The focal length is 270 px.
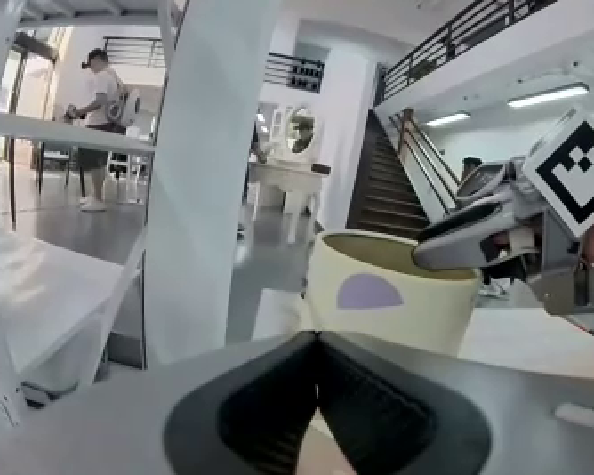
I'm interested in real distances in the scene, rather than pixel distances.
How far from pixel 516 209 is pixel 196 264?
27.65 inches

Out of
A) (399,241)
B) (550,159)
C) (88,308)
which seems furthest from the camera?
(88,308)

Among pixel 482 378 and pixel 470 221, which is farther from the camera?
pixel 470 221

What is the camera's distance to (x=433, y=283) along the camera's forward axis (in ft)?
0.621

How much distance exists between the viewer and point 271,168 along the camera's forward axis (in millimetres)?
2847

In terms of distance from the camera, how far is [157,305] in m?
0.725

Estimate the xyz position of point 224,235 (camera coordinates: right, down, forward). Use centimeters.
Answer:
(-19.3, -0.3, 71.5)

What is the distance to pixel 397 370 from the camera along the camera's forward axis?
0.076 m

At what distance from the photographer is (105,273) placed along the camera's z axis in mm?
770

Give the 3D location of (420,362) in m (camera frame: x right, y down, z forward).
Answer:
(0.039, 0.041, 0.079)

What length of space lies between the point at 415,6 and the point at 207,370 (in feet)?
22.547

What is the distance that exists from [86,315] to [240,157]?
550 millimetres

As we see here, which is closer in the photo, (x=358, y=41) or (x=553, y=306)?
(x=553, y=306)

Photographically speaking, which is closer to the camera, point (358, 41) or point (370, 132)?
point (370, 132)

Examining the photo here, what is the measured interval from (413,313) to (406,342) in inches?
1.00

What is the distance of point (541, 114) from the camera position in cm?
261.2

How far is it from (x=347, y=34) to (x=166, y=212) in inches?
242.46

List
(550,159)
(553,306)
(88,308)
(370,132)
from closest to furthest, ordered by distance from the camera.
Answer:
(550,159), (553,306), (88,308), (370,132)

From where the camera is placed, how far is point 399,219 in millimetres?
3550

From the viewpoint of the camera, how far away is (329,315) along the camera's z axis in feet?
0.761

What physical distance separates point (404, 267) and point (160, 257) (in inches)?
24.09

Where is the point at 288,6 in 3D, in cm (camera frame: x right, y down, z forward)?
(-23.8, -486.7, 449.2)

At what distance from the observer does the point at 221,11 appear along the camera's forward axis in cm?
53.4
